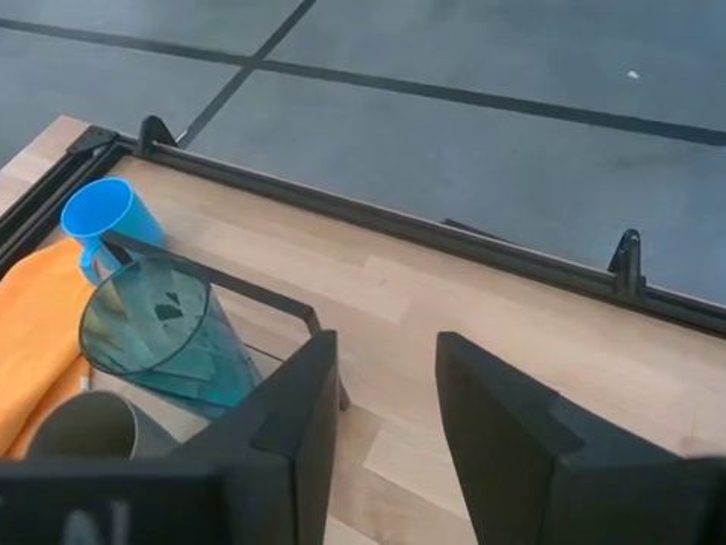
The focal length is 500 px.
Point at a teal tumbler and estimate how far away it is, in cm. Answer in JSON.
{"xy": [159, 338], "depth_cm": 36.6}
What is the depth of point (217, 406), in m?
0.386
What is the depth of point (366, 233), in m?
0.586
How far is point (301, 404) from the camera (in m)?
0.069
